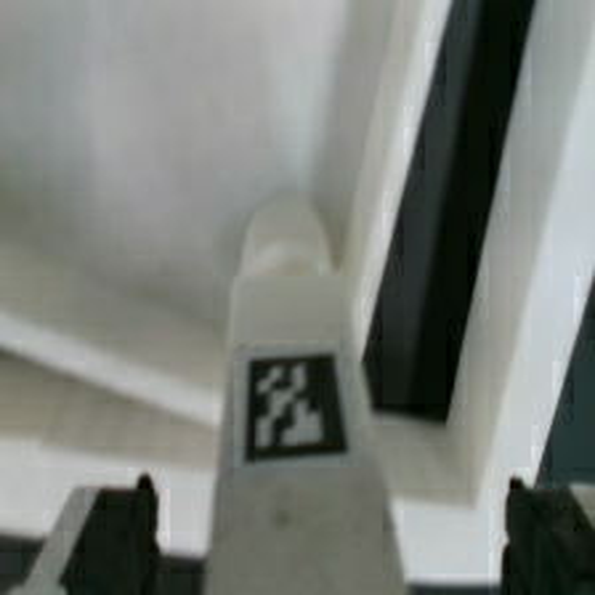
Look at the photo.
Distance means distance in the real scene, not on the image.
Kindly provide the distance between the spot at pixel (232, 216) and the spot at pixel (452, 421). 10.4 centimetres
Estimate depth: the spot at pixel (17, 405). 14.3 centimetres
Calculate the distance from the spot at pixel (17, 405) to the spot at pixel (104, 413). 2.8 centimetres
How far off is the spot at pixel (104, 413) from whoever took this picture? 14.8 centimetres
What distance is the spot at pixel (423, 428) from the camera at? 17.7 centimetres
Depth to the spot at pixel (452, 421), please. 17.8 centimetres
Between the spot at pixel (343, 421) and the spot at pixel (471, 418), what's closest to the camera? the spot at pixel (343, 421)
